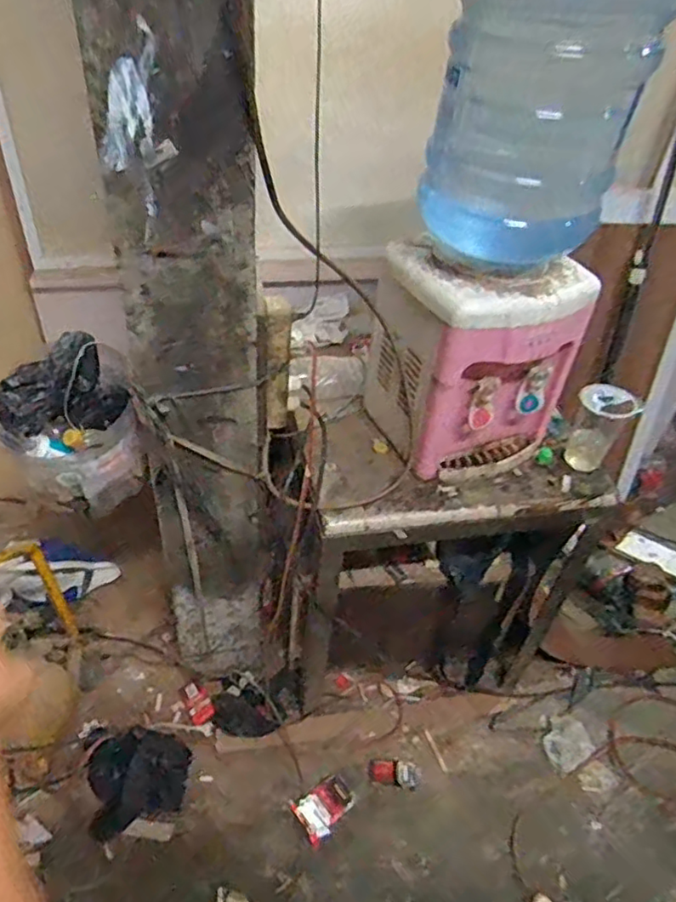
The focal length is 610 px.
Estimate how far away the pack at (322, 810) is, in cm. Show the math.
Edges: (301, 826), (350, 790)
Actual size ≈ 13.6 cm
Size in the image = √((350 - 301)² + (826 - 790)²) = 61 px
Depth = focal length · actual size / size in the image = 610 · 13.6 / 61 = 136.0 cm
